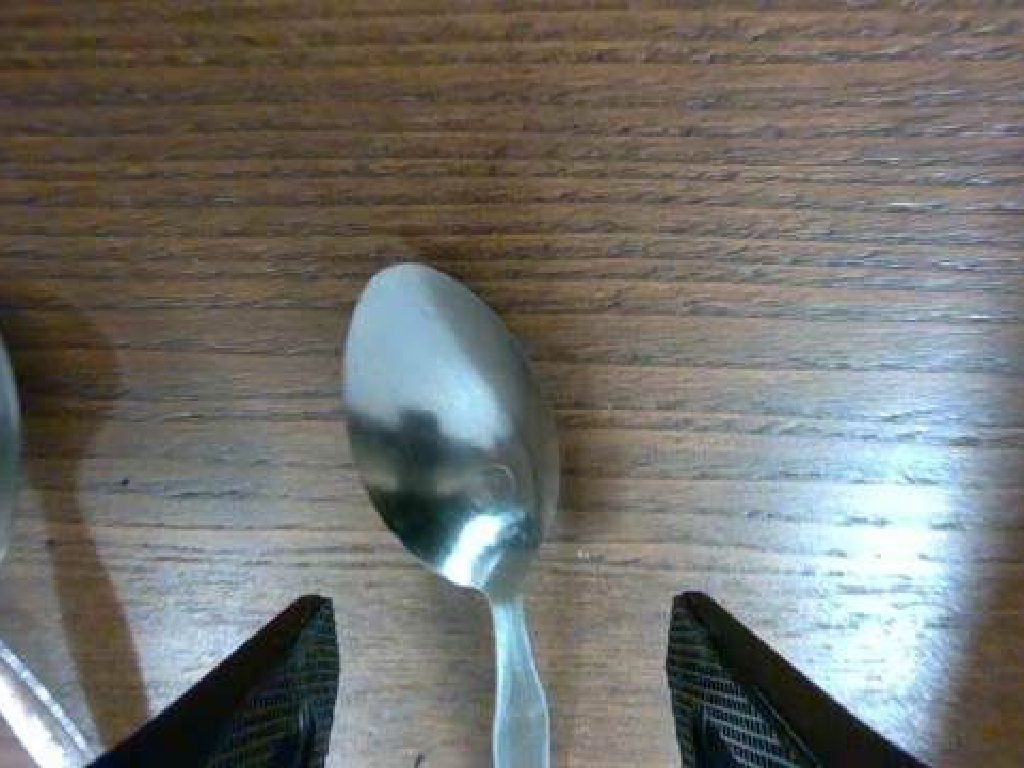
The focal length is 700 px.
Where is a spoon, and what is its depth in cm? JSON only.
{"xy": [446, 408], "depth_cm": 9.0}
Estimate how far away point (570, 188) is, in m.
0.087
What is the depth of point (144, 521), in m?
0.110
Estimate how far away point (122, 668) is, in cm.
12.3
